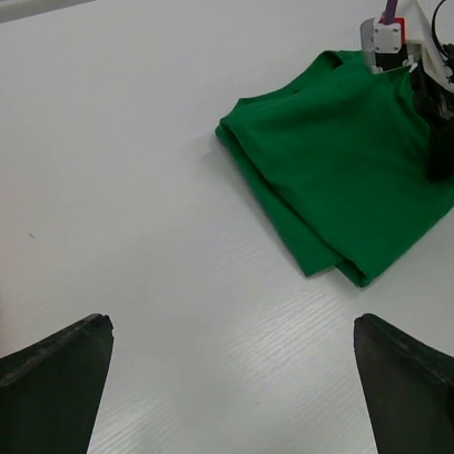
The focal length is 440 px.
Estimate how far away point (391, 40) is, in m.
0.31
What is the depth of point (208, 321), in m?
0.35
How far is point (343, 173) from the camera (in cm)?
40.7
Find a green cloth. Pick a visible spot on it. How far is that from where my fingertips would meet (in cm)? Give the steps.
Where the fingertips would meet: at (233, 320), depth: about 14.9 cm
Green cloth: at (329, 149), depth: about 41.3 cm
Forward = object depth - fingertip depth = 41.3 - 14.9 = 26.4 cm
Right of the fingertips: about 8.2 cm
Down from the fingertips: about -13.4 cm
Straight-line distance = sqrt(forward^2 + right^2 + down^2) = sqrt(26.4^2 + 8.2^2 + (-13.4)^2) = 30.7 cm
